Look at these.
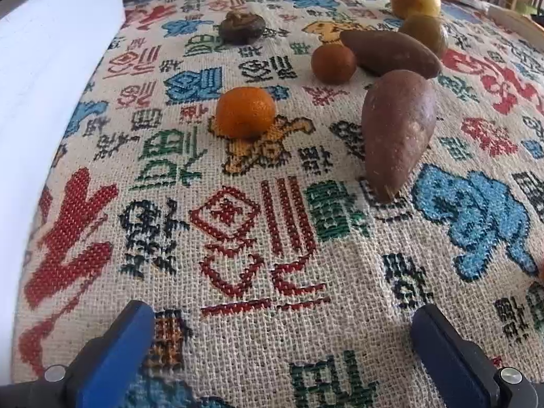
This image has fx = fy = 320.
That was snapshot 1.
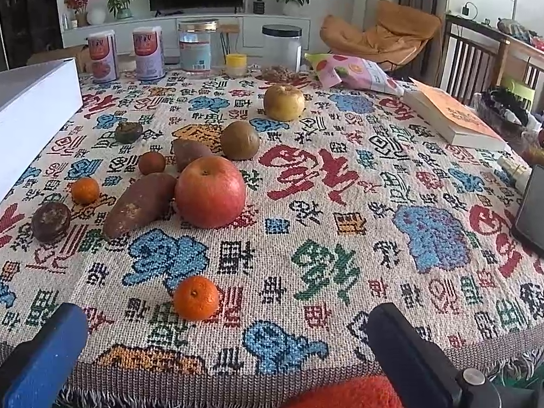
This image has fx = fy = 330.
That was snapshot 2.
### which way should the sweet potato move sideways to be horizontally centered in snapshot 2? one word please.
right

